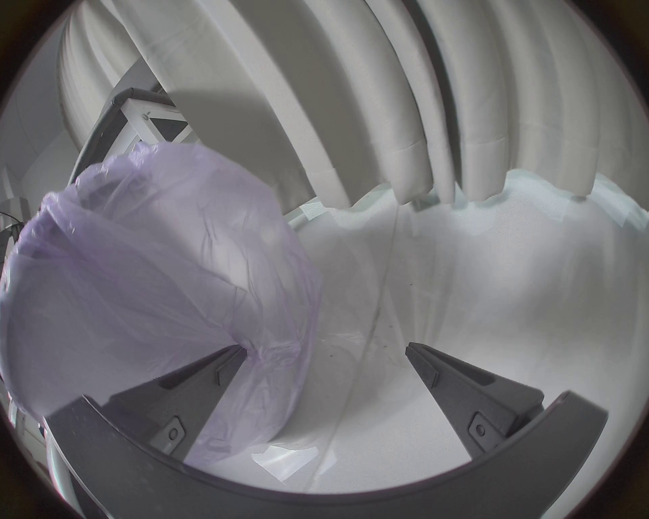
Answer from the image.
(1) How far from the camera would you say the spot at 379,150 is?
[A] 3 centimeters
[B] 6 centimeters
[C] 13 centimeters
[D] 28 centimeters
Solution: D
(2) Which of these is closer to the viewer: the spot at 407,331 or the spot at 209,132?
[A] the spot at 209,132
[B] the spot at 407,331
Solution: B
(3) How far would I have to move to get from the spot at 436,307 to the spot at 407,331 in a straight line?
[A] 2 centimeters
[B] 7 centimeters
[C] 4 centimeters
[D] 1 centimeter
Solution: C
(4) Checking: how far is the spot at 436,307 from my camera right now?
[A] 27 centimeters
[B] 17 centimeters
[C] 43 centimeters
Solution: B
(5) please estimate depth for the spot at 425,215
[A] 13 centimeters
[B] 25 centimeters
[C] 49 centimeters
[D] 7 centimeters
Solution: B
